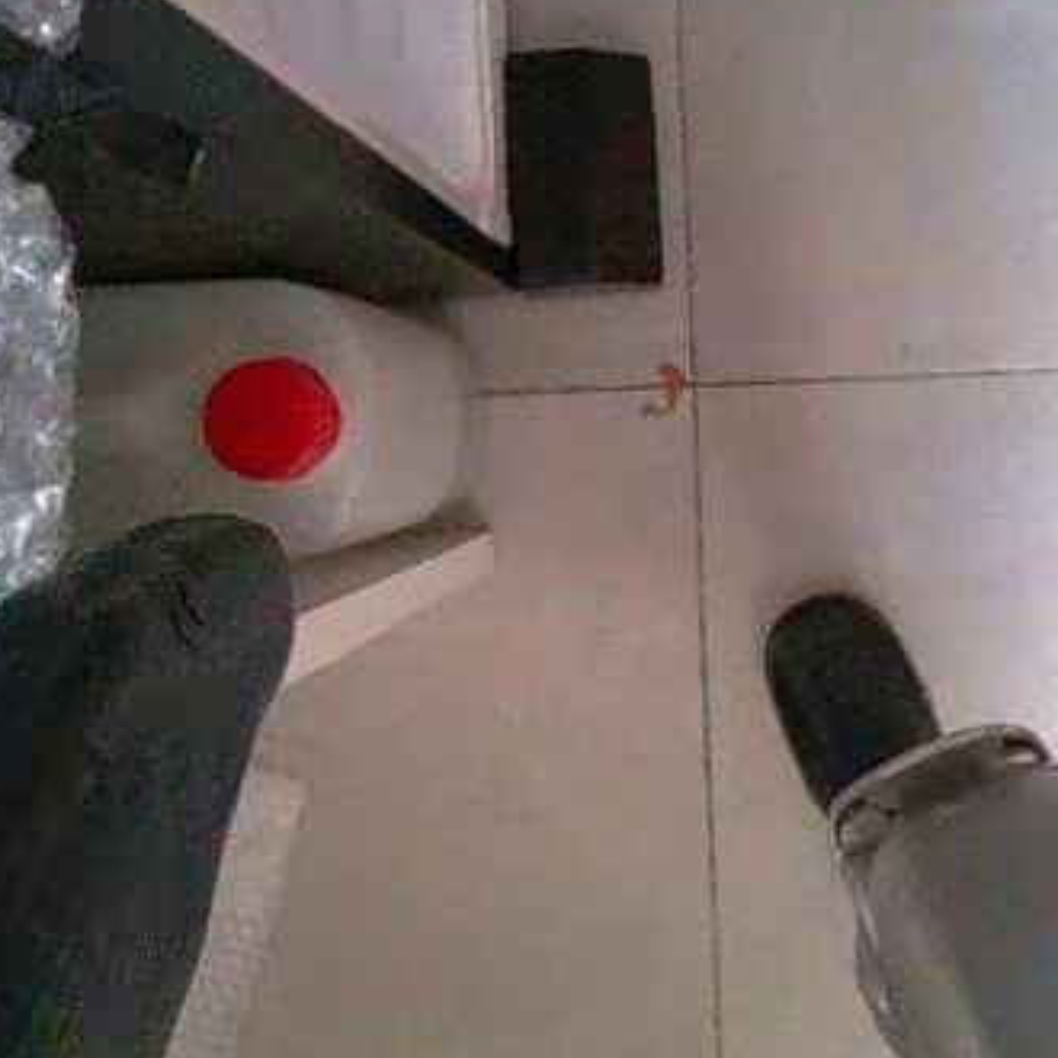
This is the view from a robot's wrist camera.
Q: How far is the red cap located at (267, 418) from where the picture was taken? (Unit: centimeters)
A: 45.9 centimeters.
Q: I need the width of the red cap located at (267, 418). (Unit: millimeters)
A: 49 millimeters.
